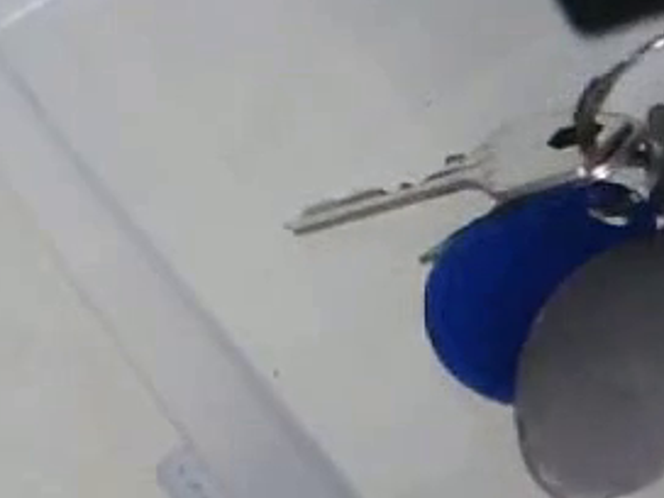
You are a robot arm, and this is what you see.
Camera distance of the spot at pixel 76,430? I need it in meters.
0.332m
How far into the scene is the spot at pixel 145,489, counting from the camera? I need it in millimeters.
320mm
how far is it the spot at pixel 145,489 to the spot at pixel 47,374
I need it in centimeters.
4.9cm
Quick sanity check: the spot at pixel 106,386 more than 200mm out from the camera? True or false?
true
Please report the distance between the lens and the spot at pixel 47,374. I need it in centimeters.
34.4cm
